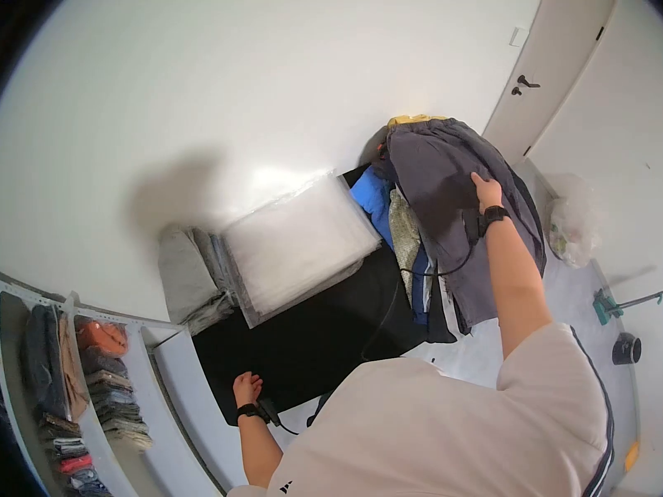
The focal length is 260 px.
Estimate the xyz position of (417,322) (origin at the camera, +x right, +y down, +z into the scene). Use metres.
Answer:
(0.239, 0.206, 0.665)

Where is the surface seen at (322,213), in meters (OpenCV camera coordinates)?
(-0.030, -0.111, 0.800)

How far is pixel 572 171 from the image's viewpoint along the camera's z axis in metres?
1.19

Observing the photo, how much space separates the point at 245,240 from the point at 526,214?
839 millimetres

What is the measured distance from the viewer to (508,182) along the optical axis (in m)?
0.51

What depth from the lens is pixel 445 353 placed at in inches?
50.65

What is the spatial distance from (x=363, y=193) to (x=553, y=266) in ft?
5.64

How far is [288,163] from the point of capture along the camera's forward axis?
0.78 m

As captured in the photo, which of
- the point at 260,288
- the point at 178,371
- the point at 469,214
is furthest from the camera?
the point at 178,371

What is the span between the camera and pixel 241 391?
0.51 m

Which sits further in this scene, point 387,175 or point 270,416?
point 387,175

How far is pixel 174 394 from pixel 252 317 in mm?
1063

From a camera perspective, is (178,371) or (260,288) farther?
(178,371)

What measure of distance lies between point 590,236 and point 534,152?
34.45 inches

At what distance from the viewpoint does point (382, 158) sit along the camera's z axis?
0.80 m

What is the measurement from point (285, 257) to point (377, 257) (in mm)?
275

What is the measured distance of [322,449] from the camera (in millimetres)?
196

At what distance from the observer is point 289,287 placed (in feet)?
2.35

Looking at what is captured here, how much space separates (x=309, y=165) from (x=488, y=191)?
1.818 ft

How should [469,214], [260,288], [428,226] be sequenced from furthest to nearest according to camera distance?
[260,288]
[428,226]
[469,214]

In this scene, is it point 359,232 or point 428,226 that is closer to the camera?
point 428,226

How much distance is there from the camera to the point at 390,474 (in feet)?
0.47

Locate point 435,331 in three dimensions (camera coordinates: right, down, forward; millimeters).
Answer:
(296, 238, 658)
